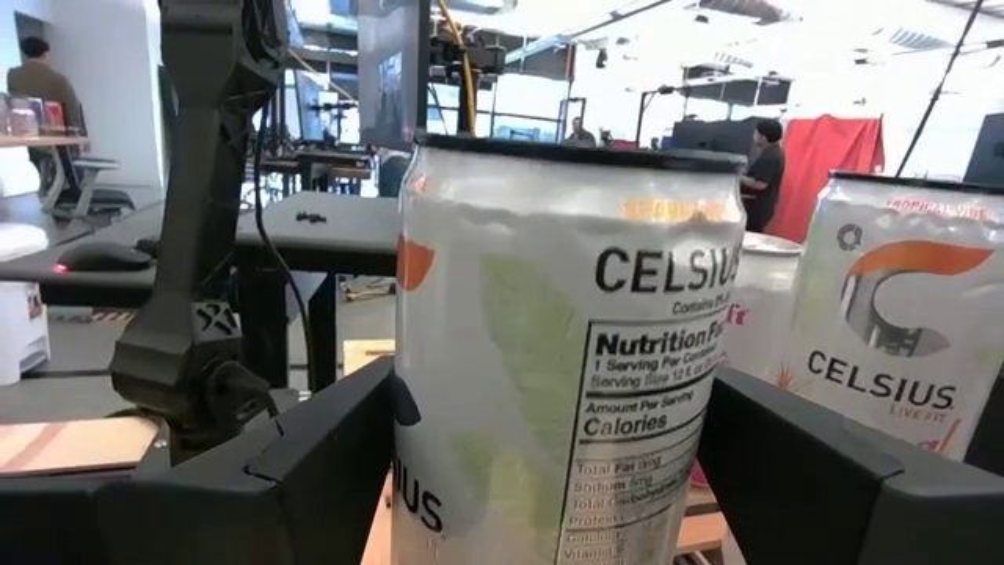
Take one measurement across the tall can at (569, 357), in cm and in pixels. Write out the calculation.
Real size ≈ 4.8 cm
Opposite edges: (398, 348), (714, 366)
Size in pixels = √((714 - 398)² + (366 - 348)²) = 317 px
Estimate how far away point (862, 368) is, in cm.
14.8
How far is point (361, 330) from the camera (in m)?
2.857
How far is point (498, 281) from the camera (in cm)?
6.5
